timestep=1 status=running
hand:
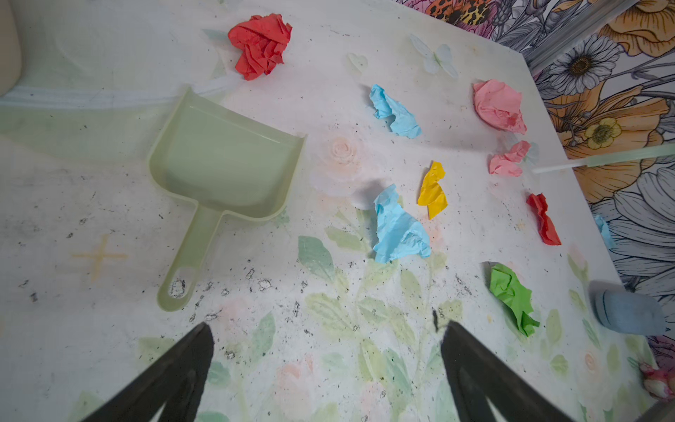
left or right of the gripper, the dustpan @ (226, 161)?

left

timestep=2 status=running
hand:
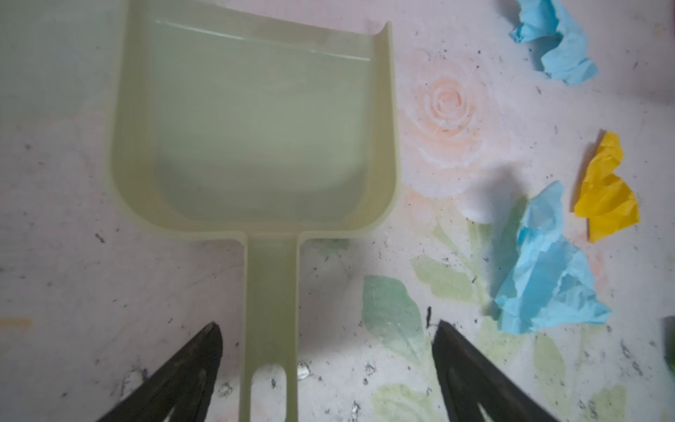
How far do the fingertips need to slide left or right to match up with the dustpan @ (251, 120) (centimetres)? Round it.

4 to the left

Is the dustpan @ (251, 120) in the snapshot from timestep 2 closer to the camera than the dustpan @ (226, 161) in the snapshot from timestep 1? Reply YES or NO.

YES.

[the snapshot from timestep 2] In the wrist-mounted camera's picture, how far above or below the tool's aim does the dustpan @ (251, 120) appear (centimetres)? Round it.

7 up

